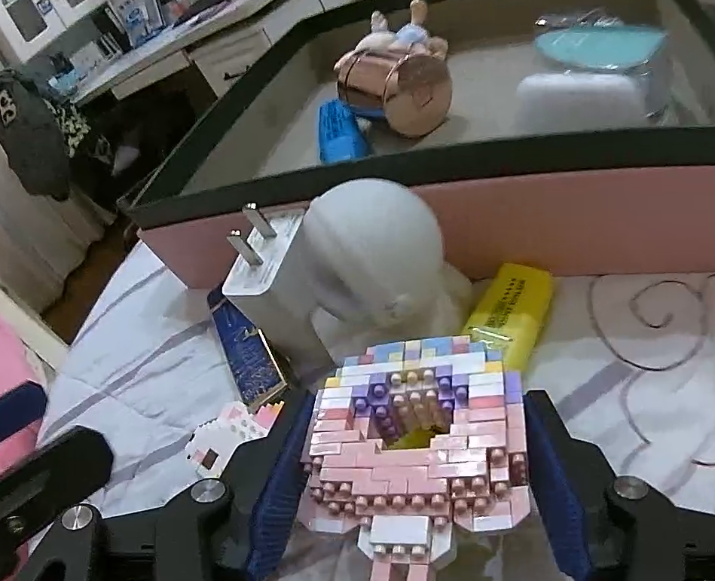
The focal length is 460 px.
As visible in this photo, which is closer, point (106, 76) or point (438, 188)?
point (438, 188)

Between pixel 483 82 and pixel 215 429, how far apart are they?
9.37 inches

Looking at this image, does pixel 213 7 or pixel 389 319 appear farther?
pixel 213 7

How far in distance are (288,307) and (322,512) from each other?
7.7cm

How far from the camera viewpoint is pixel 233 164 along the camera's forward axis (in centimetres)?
27.8

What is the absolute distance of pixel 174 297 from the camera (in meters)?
0.248

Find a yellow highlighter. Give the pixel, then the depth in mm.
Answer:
(511, 308), 144 mm

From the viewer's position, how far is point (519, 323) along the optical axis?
0.140 meters

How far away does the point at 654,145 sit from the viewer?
0.103 meters

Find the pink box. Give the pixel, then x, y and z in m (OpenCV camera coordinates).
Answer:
(613, 221), at (0.078, -0.021, 0.127)

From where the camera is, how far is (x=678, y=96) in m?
0.178

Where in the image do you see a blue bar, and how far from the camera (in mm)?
(338, 131), 252 mm

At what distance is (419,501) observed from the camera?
0.083 meters

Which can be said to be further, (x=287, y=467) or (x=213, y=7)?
(x=213, y=7)

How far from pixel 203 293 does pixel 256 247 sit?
0.089 meters

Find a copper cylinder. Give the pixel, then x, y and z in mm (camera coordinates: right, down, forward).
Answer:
(398,86), at (19, -102, 218)

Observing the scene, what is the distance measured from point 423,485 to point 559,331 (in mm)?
82

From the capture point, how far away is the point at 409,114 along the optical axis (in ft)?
0.748

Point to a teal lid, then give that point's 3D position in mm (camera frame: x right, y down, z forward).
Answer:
(598, 44), at (109, -116, 174)

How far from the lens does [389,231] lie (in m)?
0.121

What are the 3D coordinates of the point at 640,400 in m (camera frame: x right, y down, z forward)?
(0.081, 0.033, 0.115)

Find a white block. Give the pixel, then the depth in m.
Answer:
(579, 101), 0.126 m

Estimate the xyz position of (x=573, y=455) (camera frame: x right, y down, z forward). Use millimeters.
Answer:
(43, 34, 82)
